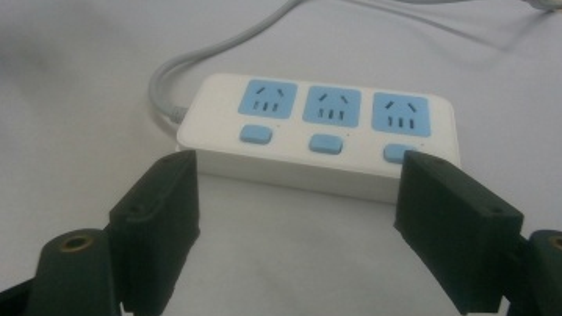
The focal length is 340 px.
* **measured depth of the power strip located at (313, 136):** 20.0cm
